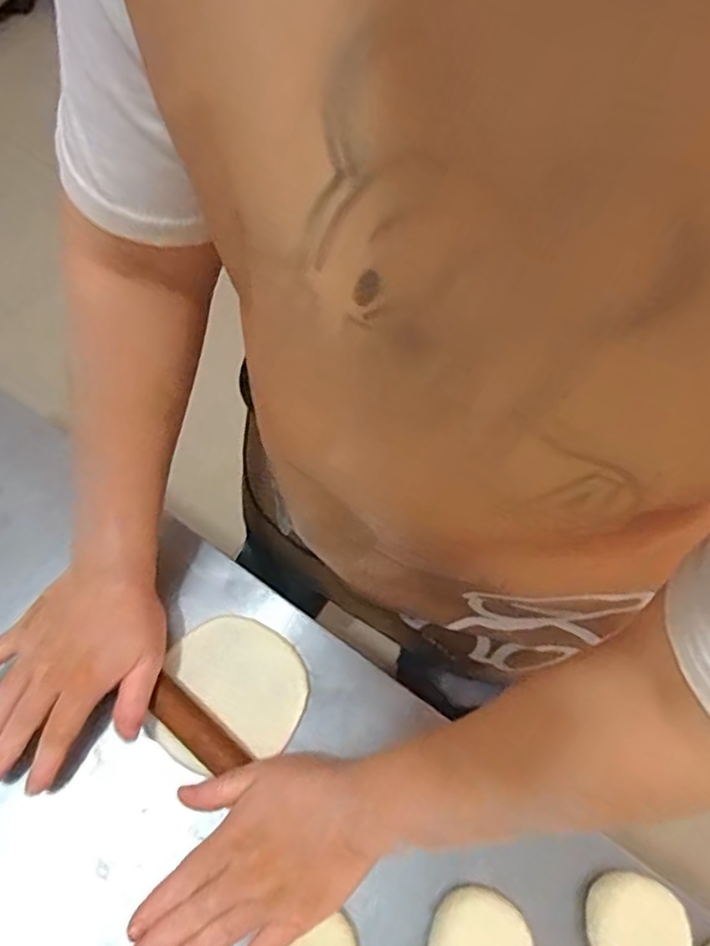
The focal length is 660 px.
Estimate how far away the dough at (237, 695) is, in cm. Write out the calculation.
Edges: (147, 722), (300, 722)
Actual size: about 11.5 cm
Size in pixels = 300 - 147 = 153 px
Distance from the camera = focal length * actual size / size in pixels = 660 * 11.5 / 153 = 49.6 cm
